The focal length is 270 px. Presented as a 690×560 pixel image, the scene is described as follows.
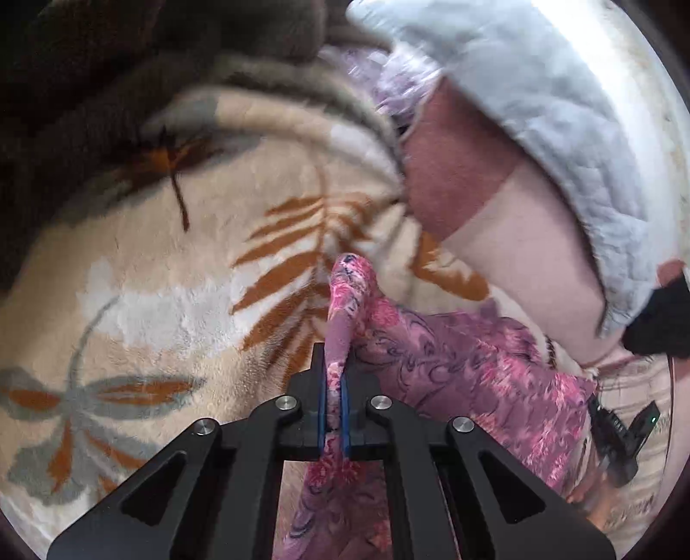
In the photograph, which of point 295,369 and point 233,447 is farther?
point 295,369

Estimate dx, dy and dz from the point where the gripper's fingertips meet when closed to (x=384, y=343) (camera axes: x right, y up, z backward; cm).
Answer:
(3.2, -0.3, -2.7)

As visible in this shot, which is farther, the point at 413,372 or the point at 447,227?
the point at 447,227

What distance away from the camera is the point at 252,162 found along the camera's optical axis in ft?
0.53

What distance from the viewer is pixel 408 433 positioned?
0.06 meters

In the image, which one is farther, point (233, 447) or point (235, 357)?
point (235, 357)

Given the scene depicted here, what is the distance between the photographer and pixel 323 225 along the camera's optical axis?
0.17 metres

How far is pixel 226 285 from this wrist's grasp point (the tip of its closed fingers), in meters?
0.07

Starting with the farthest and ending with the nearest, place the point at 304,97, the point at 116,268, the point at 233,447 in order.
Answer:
the point at 304,97 → the point at 116,268 → the point at 233,447

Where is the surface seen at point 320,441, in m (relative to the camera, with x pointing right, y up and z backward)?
(-0.004, -0.045, -0.065)

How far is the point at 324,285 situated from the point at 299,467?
0.363 ft

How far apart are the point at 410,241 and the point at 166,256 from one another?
0.20 m

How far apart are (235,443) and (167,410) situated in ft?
0.22

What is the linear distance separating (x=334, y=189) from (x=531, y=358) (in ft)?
0.93

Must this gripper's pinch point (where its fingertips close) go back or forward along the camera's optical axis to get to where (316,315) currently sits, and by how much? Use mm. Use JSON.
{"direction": "forward", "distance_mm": 29}

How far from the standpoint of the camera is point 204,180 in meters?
0.15

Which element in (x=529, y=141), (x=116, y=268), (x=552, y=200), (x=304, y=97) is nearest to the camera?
(x=116, y=268)

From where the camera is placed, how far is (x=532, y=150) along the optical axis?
0.456ft

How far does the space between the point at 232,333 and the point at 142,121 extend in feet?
0.48

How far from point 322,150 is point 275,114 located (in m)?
0.05

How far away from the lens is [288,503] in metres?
0.11

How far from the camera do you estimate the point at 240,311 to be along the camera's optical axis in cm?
13.1

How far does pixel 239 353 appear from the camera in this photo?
124 millimetres

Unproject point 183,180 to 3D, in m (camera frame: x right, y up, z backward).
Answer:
(-0.094, 0.064, -0.139)

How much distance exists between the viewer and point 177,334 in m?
0.12

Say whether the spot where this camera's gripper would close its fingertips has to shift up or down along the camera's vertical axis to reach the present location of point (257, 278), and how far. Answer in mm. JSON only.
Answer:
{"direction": "up", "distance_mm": 37}

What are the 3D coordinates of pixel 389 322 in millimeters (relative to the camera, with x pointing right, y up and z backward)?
(36, -26, -164)
